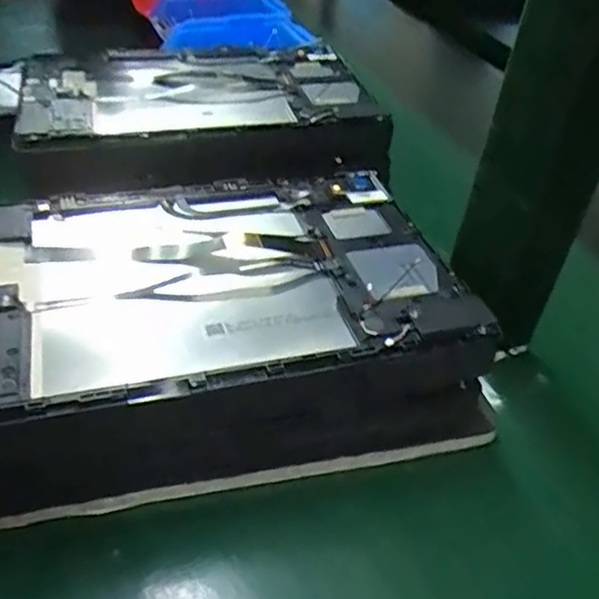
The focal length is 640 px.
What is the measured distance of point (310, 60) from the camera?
20.41 inches

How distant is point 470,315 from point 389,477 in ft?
0.30

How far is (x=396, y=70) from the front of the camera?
124.6cm

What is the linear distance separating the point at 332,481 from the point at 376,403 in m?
0.05

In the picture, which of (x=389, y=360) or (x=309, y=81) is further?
(x=309, y=81)

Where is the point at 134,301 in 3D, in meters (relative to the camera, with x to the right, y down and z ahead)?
(-0.073, 0.001, 0.285)

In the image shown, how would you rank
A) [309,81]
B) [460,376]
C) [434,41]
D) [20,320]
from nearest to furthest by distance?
[20,320] < [460,376] < [309,81] < [434,41]

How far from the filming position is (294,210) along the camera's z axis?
34.9cm

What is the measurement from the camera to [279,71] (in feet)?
1.64

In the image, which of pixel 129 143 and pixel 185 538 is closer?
pixel 185 538

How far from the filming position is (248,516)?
11.92 inches

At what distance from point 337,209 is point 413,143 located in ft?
0.41

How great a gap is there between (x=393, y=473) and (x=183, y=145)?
230 millimetres

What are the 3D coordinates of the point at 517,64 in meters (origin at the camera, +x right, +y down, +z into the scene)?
(0.099, -0.107, 0.295)

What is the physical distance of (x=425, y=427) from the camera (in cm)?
30.7

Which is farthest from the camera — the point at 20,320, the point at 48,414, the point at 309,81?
the point at 309,81

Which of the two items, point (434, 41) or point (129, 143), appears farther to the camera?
point (434, 41)

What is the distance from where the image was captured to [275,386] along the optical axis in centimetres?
26.2

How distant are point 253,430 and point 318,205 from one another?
5.43 inches

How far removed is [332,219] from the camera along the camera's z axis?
34.6 centimetres

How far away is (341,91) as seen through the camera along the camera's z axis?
462 mm

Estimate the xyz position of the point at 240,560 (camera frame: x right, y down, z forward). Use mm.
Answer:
(-29, 127, 315)

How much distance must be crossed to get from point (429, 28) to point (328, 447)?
1072mm
